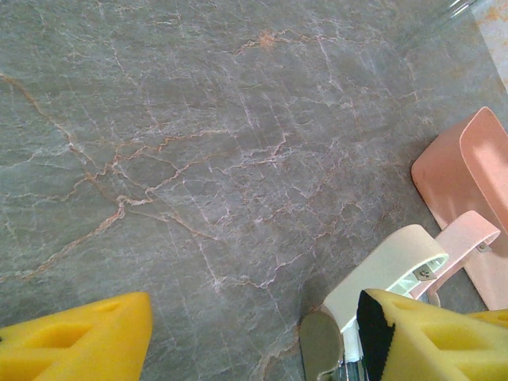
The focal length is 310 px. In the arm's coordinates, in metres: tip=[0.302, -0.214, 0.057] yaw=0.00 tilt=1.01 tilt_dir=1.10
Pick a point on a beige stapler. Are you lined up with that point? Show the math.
Beige stapler: pixel (389, 270)
Going straight down, the gripper lands at: (190, 312)
Error right in the image ≈ 0.055 m
Error up in the image ≈ 0.014 m
Image right, in the arm's axes = (cos(yaw), sin(yaw)) = (cos(0.00), sin(0.00)) = (1.000, 0.000)
Image up, in the arm's axes = (-sin(yaw), cos(yaw)) = (0.000, 1.000)
Move = error right × image right + error up × image up = 0.055 × (1.000, 0.000) + 0.014 × (0.000, 1.000) = (0.055, 0.014) m
Target = tip + move = (0.302, -0.214) + (0.055, 0.014) = (0.357, -0.200) m
Length of the move = √(0.055² + 0.014²) = 0.057 m
Lined up (within 0.02 m)? 0.057 ≥ 0.02, so no
